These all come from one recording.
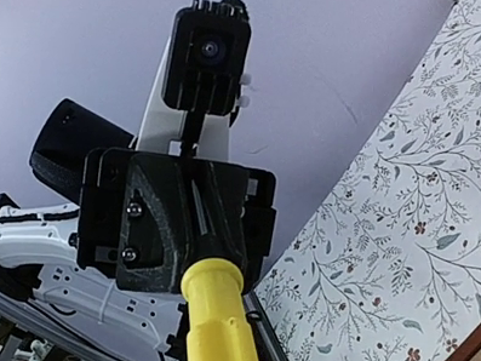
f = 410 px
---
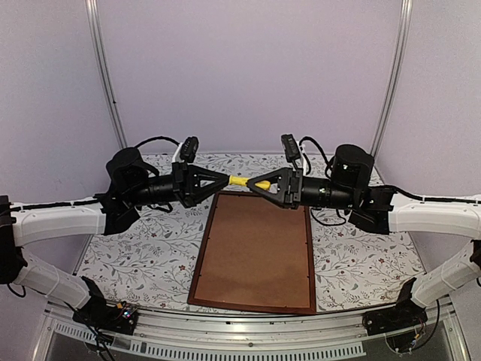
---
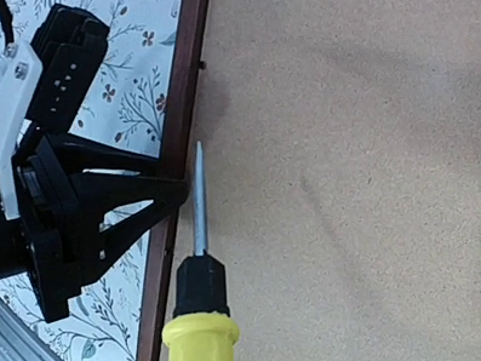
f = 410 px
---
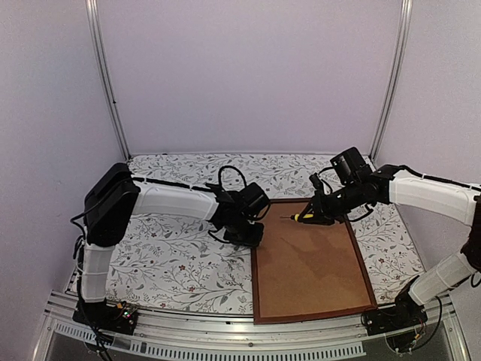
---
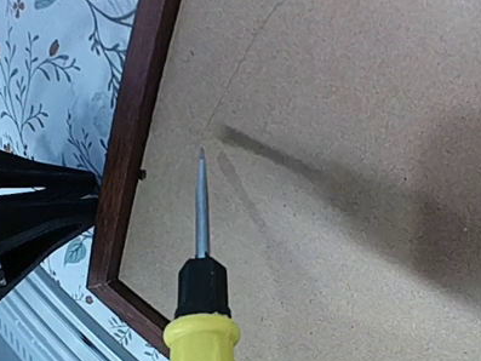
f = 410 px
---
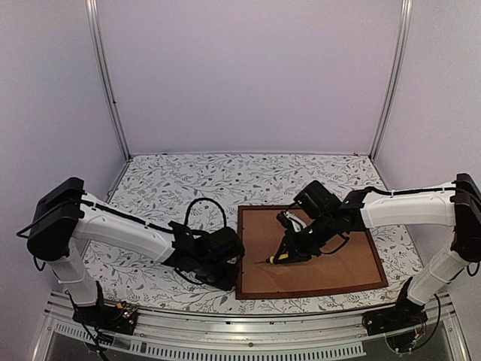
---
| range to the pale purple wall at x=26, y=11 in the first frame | 567 millimeters |
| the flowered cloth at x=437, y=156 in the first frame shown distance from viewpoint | 519 millimeters |
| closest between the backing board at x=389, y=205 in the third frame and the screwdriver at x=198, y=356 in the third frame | The screwdriver |
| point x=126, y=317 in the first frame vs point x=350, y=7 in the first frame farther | Point x=350, y=7 in the first frame |
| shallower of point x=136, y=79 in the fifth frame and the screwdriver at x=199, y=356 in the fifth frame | The screwdriver at x=199, y=356 in the fifth frame |
